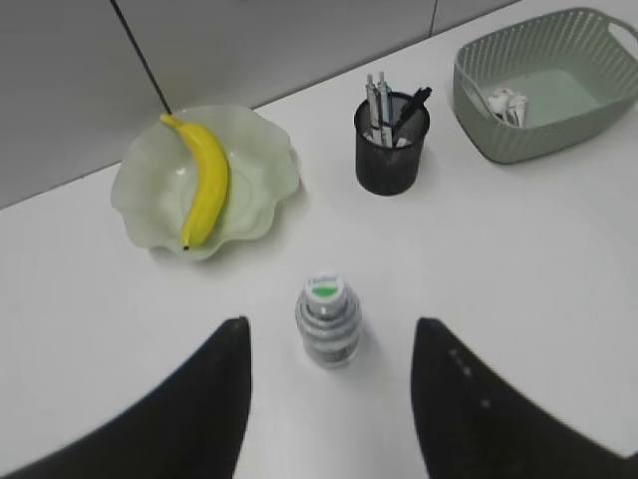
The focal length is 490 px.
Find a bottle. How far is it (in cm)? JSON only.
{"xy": [329, 309], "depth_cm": 37.2}
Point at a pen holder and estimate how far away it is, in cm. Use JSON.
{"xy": [386, 170], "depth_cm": 54.9}
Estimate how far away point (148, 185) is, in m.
0.595
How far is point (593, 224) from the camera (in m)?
0.566
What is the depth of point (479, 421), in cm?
7.5
